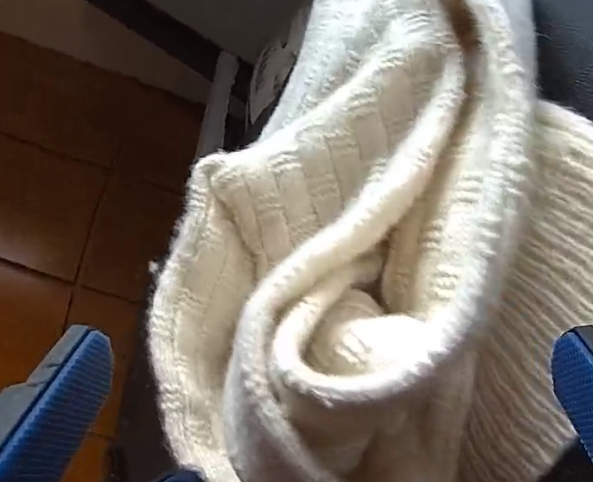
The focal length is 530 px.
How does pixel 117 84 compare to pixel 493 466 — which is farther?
pixel 117 84

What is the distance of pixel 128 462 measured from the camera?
0.93m

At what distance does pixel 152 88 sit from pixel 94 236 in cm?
59.2

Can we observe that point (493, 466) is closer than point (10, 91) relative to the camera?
Yes

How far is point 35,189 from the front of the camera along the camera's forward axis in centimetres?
139.9

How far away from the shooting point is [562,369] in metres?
0.10

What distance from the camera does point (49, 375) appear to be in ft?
0.30

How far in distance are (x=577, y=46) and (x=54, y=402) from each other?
9.35 inches

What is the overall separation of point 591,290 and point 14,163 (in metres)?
1.57

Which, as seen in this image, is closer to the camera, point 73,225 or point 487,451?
point 487,451

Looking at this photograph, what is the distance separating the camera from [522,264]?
18.0 centimetres

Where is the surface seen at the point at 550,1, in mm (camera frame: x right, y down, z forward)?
(129, -119, 228)

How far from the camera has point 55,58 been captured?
1.59 meters

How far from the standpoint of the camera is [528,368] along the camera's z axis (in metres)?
0.17

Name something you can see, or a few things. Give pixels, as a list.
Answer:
- crumpled cream knitted sweater (400, 256)

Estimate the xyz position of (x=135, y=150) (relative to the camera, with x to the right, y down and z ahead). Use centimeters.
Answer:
(-50.8, -27.3, 160.1)

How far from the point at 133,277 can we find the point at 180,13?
719 millimetres

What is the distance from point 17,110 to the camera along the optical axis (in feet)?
4.78
